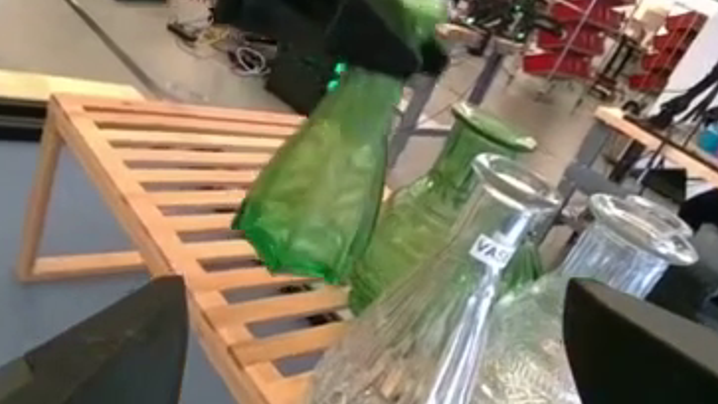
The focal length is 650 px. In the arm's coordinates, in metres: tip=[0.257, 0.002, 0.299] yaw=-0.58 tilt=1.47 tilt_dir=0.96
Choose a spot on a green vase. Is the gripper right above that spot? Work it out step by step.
Green vase: pixel (424, 206)
Spot straight below the gripper: below the picture
Offset right in the picture ≈ 0.069 m
Offset up in the picture ≈ 0.207 m
Picture right, in the arm's axes = (cos(yaw), sin(yaw)) = (cos(-0.58), sin(-0.58)) = (0.836, -0.548)
Picture up, in the arm's axes = (-sin(yaw), cos(yaw)) = (0.548, 0.836)
Move = offset right × picture right + offset up × picture up = 0.069 × (0.836, -0.548) + 0.207 × (0.548, 0.836) = (0.171, 0.135) m
Target = tip + move = (0.257, 0.002) + (0.171, 0.135) = (0.428, 0.137) m
Length of the move = √(0.171² + 0.135²) = 0.218 m
Lined up (within 0.02 m)? 0.218 ≥ 0.02, so no
